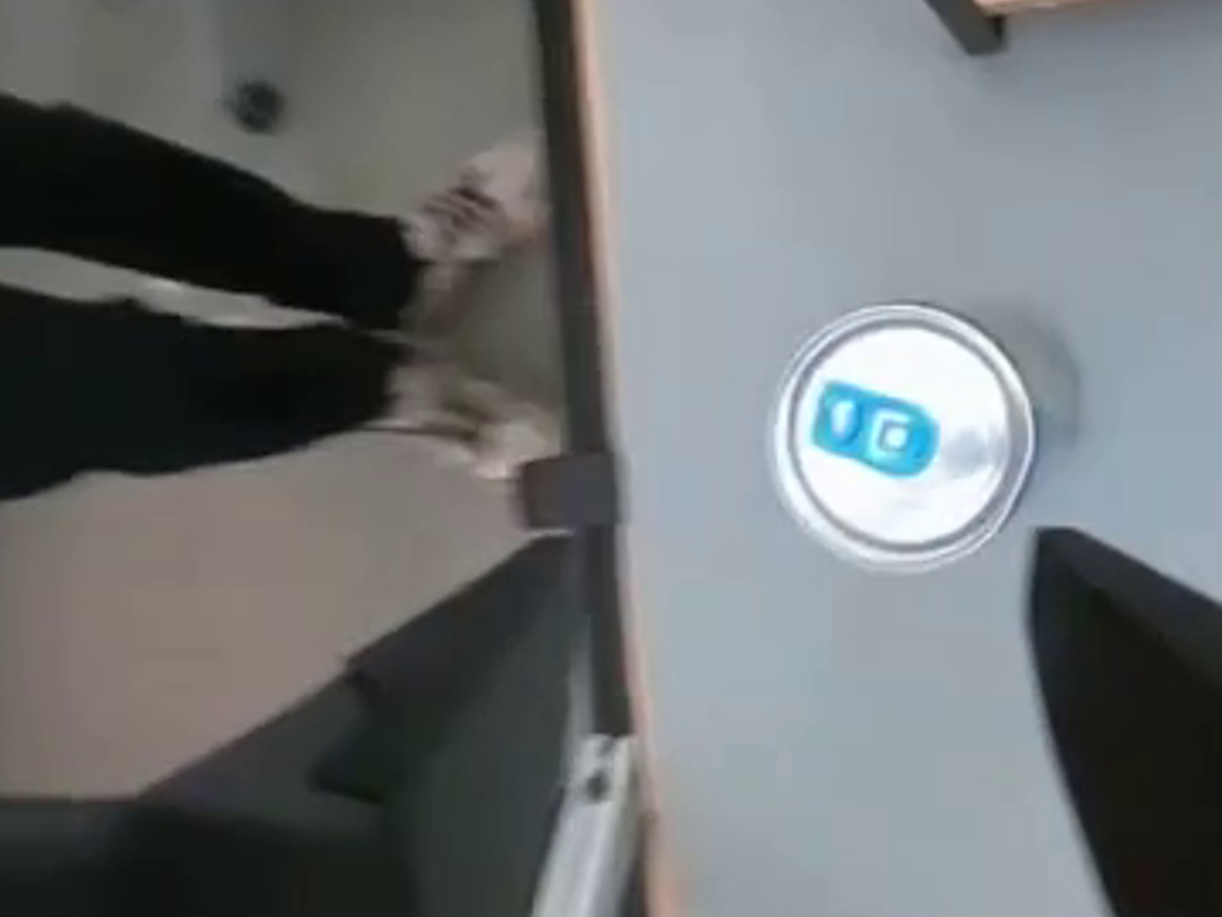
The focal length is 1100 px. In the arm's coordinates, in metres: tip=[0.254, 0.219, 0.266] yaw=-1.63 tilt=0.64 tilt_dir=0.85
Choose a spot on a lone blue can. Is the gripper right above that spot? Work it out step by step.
Lone blue can: pixel (904, 436)
Spot straight below the gripper: (1127, 465)
Offset right in the picture ≈ -0.022 m
Offset up in the picture ≈ 0.011 m
Picture right, in the arm's axes = (cos(yaw), sin(yaw)) = (cos(-1.63), sin(-1.63)) = (-0.059, -0.998)
Picture up, in the arm's axes = (-sin(yaw), cos(yaw)) = (0.998, -0.059)
Move = offset right × picture right + offset up × picture up = -0.022 × (-0.059, -0.998) + 0.011 × (0.998, -0.059) = (0.012, 0.021) m
New position = tip + move = (0.254, 0.219) + (0.012, 0.021) = (0.266, 0.240) m
Length of the move = √(0.012² + 0.021²) = 0.024 m
Lined up (within 0.02 m)? 0.024 ≥ 0.02, so no
